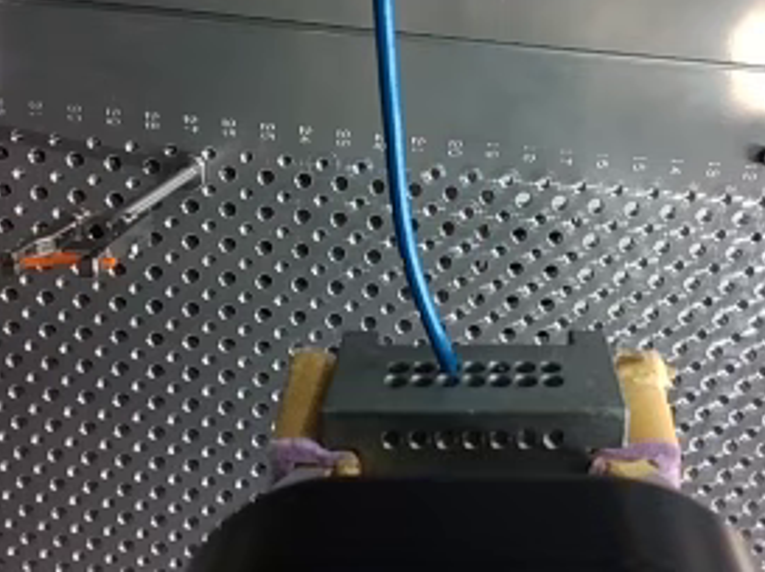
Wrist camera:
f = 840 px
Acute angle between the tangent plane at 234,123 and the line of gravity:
90°
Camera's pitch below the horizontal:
69°
